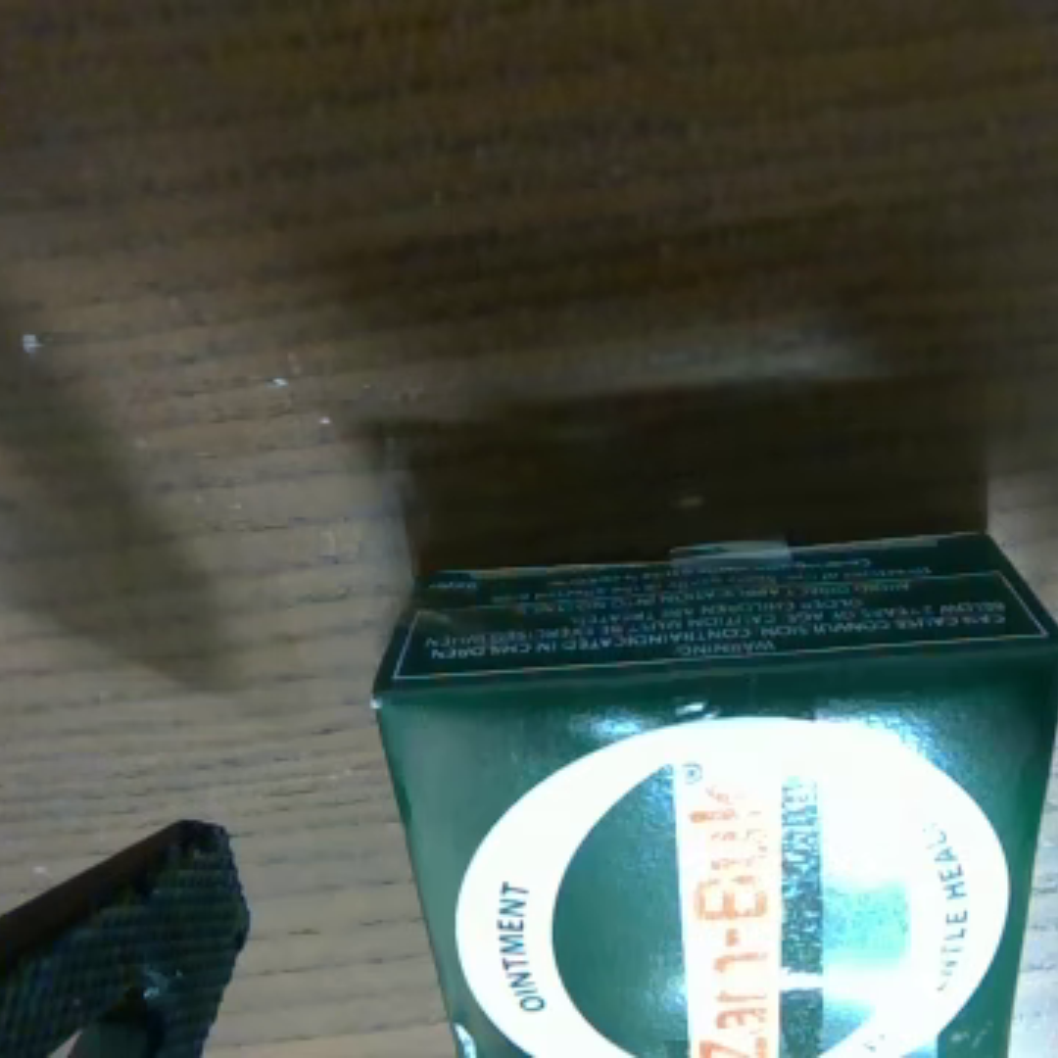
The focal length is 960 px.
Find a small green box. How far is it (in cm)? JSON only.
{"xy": [718, 739], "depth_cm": 8.4}
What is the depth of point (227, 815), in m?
0.116
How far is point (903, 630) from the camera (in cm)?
8.6
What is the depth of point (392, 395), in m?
0.093
